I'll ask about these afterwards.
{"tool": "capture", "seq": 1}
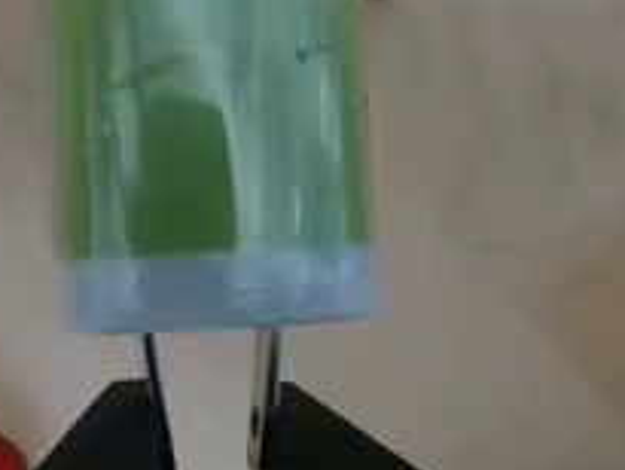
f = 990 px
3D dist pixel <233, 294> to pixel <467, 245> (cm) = 7.8
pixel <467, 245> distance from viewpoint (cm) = 16.4
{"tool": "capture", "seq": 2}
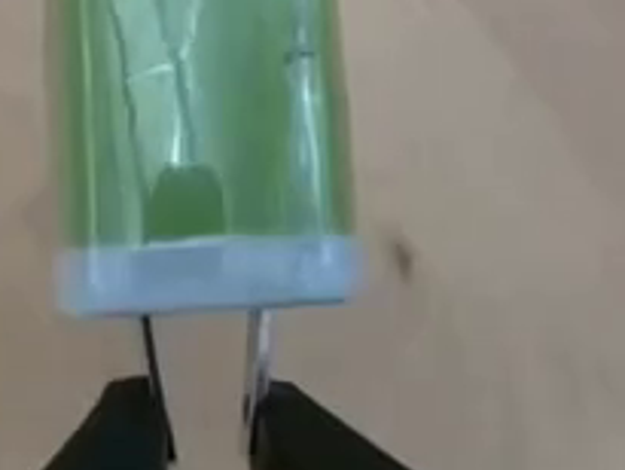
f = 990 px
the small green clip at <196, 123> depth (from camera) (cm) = 9.5
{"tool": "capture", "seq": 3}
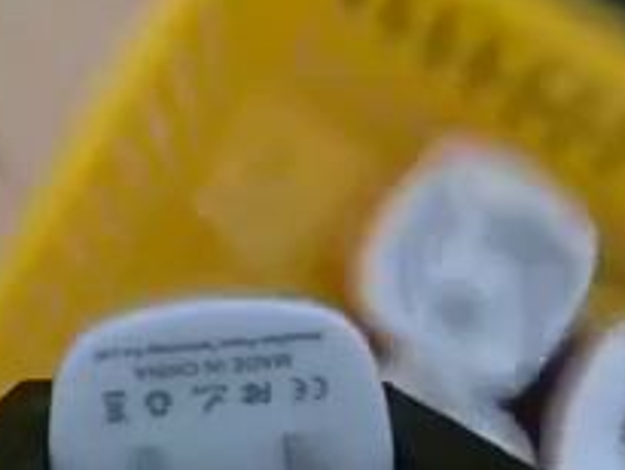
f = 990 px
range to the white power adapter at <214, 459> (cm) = 8.2
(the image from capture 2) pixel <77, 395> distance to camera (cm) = 16.8
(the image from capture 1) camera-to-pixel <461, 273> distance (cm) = 16.9
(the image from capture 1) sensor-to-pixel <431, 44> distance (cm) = 13.2
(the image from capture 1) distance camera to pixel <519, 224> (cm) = 16.2
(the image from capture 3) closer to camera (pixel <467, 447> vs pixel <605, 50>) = pixel <467, 447>
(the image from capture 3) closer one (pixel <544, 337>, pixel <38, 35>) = pixel <544, 337>
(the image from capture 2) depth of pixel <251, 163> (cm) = 9.6
